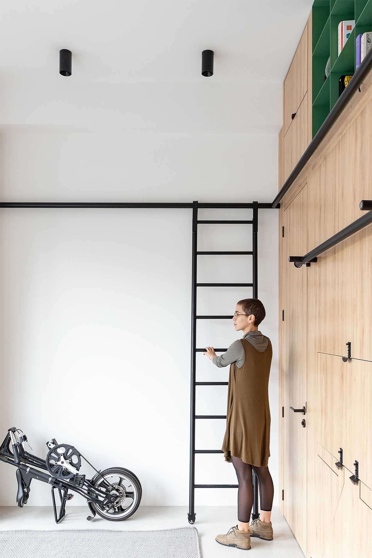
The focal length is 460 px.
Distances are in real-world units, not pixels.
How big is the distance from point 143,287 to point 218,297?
0.59m

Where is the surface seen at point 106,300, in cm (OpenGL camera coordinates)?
(-62, -17, -358)

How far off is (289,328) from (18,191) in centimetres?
235

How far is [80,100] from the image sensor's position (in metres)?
3.50

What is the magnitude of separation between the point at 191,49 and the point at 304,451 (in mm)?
2658

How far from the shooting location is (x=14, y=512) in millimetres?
3357

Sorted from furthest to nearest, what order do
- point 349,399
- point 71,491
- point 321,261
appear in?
1. point 71,491
2. point 321,261
3. point 349,399

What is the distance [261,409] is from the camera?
113 inches

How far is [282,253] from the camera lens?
3.46 meters

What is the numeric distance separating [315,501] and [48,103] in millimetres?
3224

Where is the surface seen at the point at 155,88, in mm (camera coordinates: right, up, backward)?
(-234, 1454, -3510)

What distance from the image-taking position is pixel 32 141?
12.1 ft

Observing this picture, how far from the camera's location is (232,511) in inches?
132

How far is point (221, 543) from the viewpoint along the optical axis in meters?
2.88

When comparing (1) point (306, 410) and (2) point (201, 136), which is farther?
(2) point (201, 136)

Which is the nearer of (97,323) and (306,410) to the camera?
(306,410)

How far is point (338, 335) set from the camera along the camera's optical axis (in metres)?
2.12

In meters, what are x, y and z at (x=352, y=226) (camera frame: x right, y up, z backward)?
(0.62, 0.19, -1.70)

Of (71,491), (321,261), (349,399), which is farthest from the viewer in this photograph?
(71,491)

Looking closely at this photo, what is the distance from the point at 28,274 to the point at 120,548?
2.04 metres

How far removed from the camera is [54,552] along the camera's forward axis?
275cm

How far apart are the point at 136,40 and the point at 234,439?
2.61 m

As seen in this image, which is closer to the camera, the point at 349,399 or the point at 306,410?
the point at 349,399
